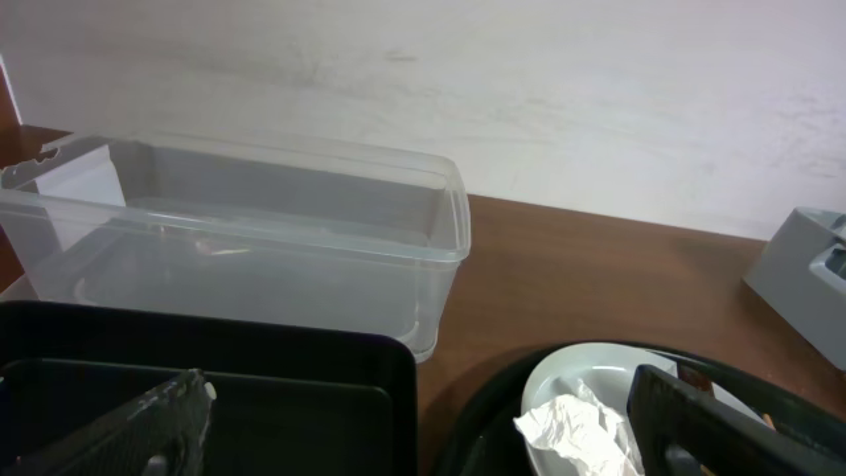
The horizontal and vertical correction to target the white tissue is 10.4 cm to the right and 17.3 cm down.
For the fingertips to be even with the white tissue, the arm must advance 13.6 cm.
